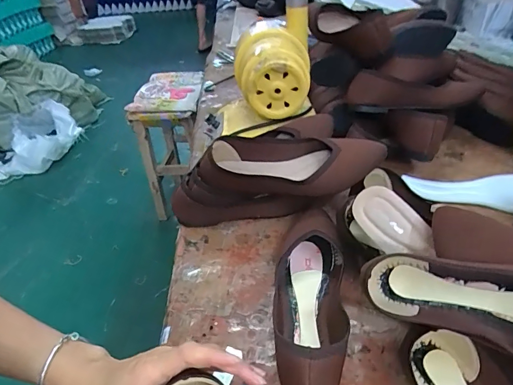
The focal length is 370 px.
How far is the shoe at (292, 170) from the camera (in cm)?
50.1
